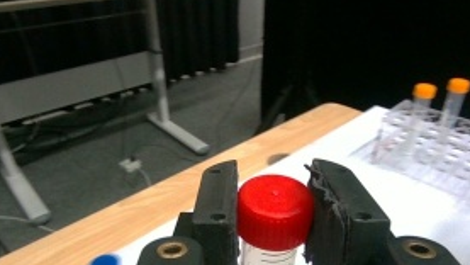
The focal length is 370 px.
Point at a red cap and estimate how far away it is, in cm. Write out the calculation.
Position in the image: (275, 204)
Edge pixels: (275, 175), (275, 250)
Span in pixels = 250 - 175 = 75 px
True span ~ 2.0 cm
Distance = focal length * true span / span in pixels = 370 * 2.0 / 75 = 9.9 cm
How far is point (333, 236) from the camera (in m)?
0.081
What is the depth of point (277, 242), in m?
0.092
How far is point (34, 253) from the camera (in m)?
0.406
